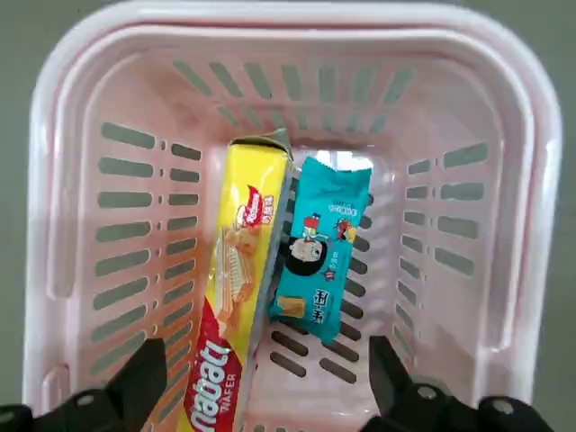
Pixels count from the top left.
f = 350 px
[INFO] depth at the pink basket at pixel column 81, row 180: 152 millimetres.
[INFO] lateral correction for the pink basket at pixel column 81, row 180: Left: 83 millimetres.
